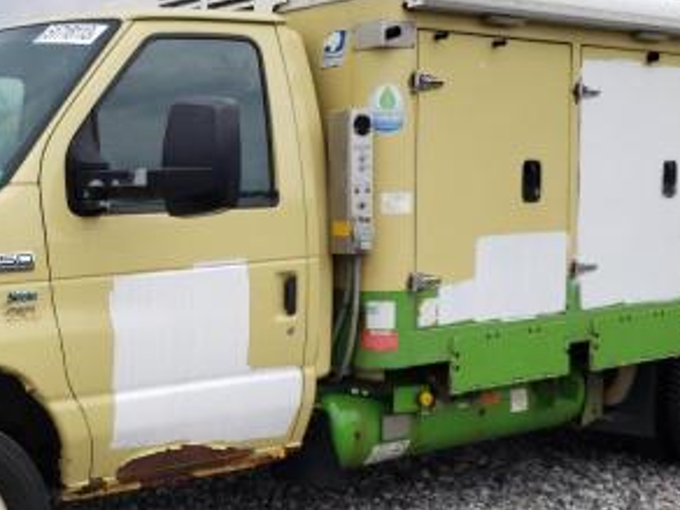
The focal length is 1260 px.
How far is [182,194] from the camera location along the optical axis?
4.68 meters

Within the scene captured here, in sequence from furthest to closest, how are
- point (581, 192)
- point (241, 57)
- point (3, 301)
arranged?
point (581, 192), point (241, 57), point (3, 301)

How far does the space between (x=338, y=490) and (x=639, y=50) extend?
2795 millimetres

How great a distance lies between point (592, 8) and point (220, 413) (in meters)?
2.85

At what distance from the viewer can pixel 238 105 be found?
5.25 metres

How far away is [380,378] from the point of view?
18.8 ft

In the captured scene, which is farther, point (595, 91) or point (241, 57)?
point (595, 91)

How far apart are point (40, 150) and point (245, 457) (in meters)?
1.61

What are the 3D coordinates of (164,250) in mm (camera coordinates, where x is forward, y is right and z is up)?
(5003, -700, 20)

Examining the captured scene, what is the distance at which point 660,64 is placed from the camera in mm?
6996

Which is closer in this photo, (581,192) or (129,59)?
(129,59)

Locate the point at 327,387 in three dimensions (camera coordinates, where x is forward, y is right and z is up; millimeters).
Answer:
(5852, -59, -616)

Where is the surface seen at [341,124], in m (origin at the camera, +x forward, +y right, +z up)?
(5.66, 0.00, 0.57)

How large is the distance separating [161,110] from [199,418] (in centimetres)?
127

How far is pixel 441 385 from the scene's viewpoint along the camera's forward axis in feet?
20.0

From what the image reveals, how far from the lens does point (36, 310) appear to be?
464 centimetres

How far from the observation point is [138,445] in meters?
4.99

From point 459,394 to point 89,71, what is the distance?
8.06ft

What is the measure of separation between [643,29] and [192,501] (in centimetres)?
338

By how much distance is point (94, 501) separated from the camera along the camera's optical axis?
6425 millimetres

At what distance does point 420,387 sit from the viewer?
5.98m

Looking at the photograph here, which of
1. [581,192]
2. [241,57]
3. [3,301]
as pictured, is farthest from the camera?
[581,192]

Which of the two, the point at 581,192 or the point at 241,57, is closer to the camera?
the point at 241,57
